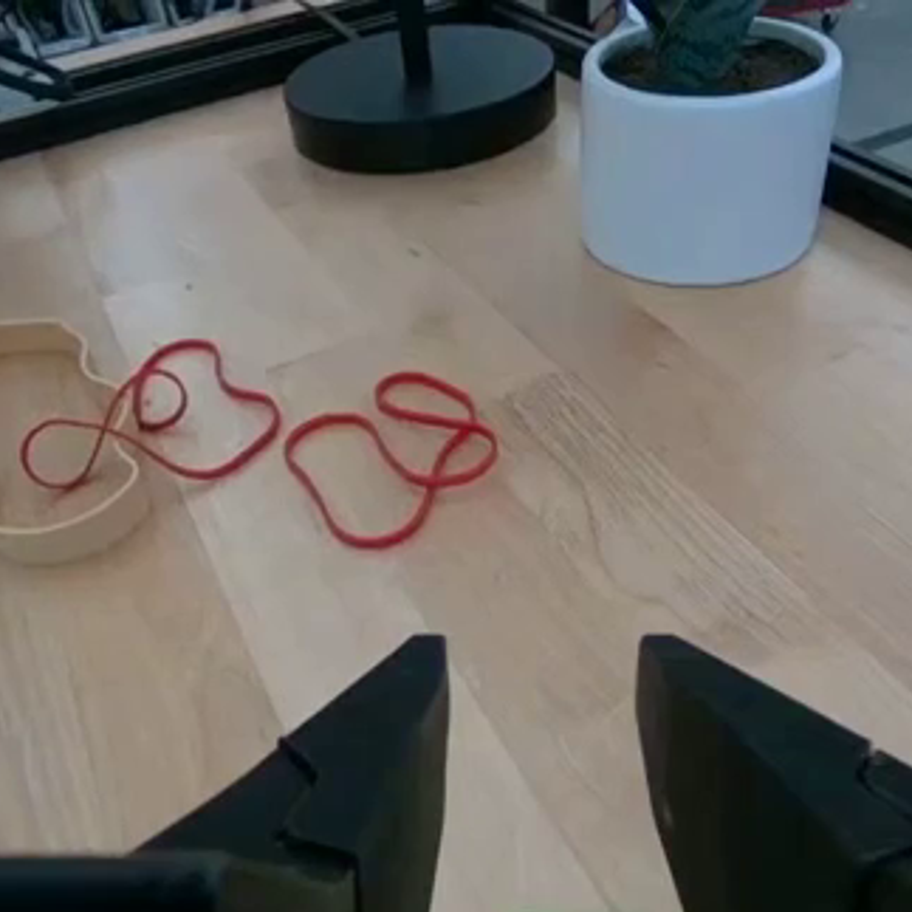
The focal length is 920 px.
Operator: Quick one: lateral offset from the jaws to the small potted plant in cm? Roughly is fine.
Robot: Approximately 9 cm right.
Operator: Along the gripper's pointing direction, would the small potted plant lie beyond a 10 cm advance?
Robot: Yes
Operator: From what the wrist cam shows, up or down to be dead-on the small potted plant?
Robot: Up from the camera's view.
